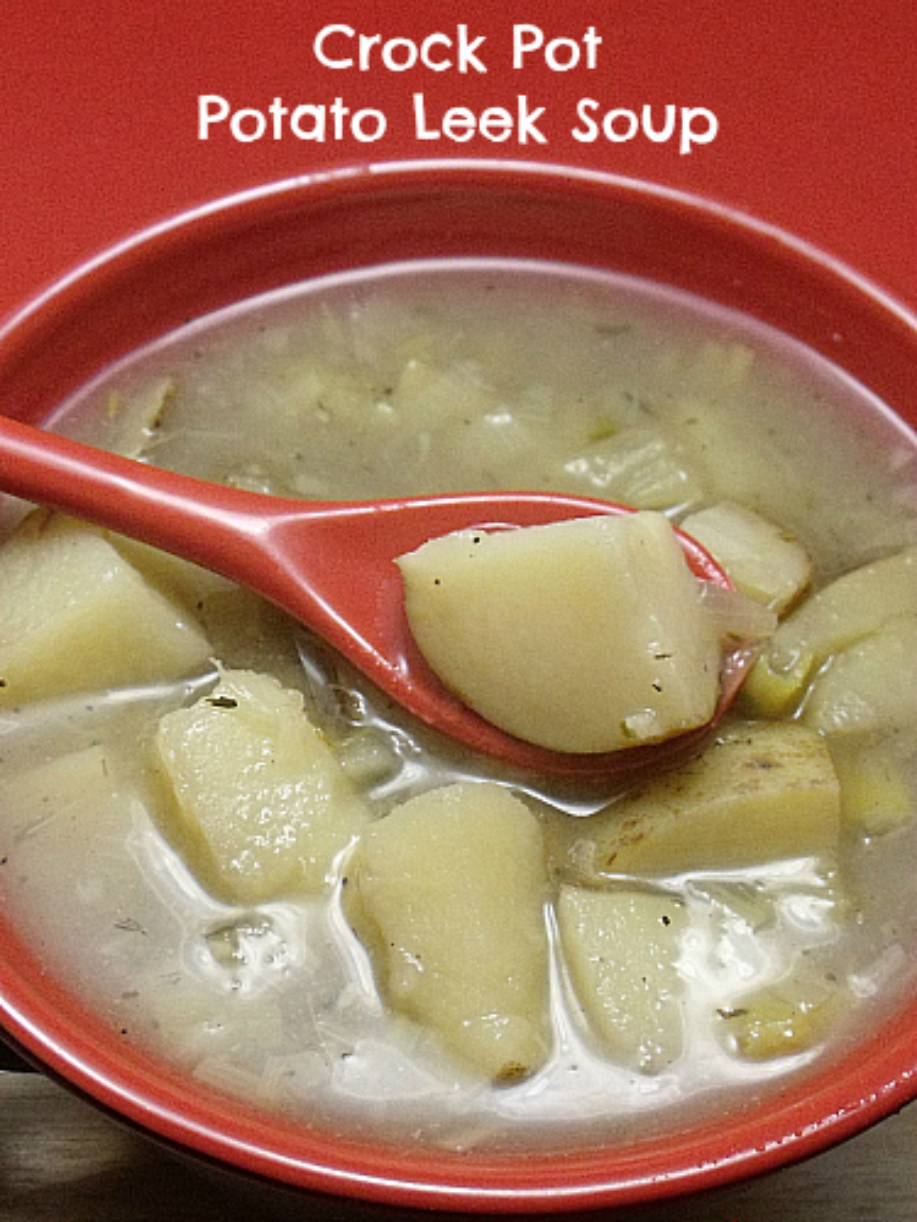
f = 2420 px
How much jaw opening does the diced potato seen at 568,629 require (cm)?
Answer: Maybe 2.7 centimetres.
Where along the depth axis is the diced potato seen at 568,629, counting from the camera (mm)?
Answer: Estimated at 277 millimetres.
